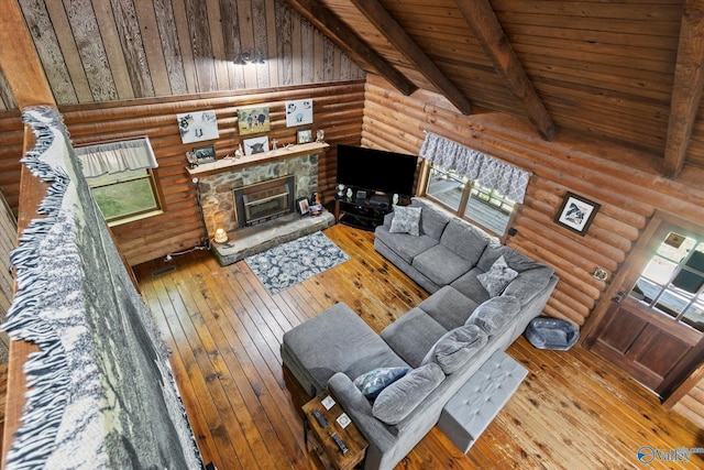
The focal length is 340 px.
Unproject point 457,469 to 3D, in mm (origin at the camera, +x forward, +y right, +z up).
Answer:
(3340, 1020, -2274)

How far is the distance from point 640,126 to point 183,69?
5289 mm

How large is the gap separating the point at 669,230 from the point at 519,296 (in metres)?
1.65

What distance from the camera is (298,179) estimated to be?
6.55m

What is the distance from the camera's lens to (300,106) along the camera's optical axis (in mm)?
5941

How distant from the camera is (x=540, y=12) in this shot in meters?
2.42

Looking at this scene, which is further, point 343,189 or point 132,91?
point 343,189

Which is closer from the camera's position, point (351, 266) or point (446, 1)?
point (446, 1)

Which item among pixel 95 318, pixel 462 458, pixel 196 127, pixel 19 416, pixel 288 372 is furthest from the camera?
pixel 196 127

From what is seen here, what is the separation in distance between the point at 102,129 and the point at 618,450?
697cm

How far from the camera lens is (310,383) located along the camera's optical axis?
363cm

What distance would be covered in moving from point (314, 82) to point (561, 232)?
4515 millimetres

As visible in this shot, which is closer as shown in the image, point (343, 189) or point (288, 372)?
point (288, 372)

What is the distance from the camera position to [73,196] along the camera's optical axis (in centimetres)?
109

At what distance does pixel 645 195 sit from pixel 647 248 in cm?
61

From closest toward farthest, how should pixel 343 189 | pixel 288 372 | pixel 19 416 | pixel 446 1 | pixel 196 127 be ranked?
pixel 19 416, pixel 446 1, pixel 288 372, pixel 196 127, pixel 343 189

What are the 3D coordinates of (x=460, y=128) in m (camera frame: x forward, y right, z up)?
(5.38, 1.69, 1.67)

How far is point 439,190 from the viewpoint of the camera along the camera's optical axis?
313 inches

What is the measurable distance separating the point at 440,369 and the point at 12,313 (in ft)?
10.3

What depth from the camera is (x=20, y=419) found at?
47cm

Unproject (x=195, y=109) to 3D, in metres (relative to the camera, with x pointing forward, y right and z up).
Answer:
(4.95, -2.25, 1.80)

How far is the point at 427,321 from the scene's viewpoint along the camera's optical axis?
423 cm

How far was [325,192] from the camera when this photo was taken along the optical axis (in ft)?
24.0
